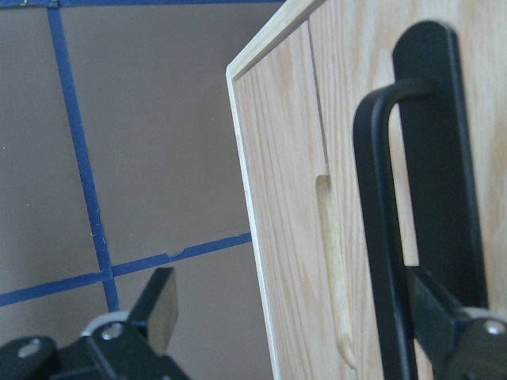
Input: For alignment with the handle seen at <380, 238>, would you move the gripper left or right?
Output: right
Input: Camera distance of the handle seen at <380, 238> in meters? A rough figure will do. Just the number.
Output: 0.13
